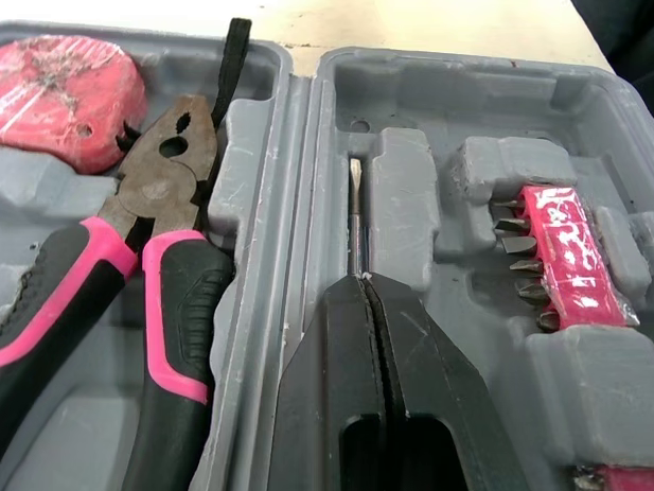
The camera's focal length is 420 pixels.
1. At what distance from the camera does the surface at (533, 182) appear?
roughly 12 cm
2. How long would a straight line from the surface at (519, 302) to the thin steel screwdriver shaft @ (355, 212) be?
roughly 5 cm
3. Which is farther from the spot the photo was taken from, the surface at (107, 280) or the surface at (78, 157)?
the surface at (78, 157)
4. Tell me the distance from the viewpoint to the thin steel screwdriver shaft @ (355, 212).
roughly 12 cm
5. does the surface at (129, 40) exceed 7.3 cm in distance from the camera
yes
6. Compute the norm of the vector from the surface at (78, 157) to the surface at (616, 472).
roughly 16 cm
7. the surface at (519, 302) further than 20 cm from cam
no
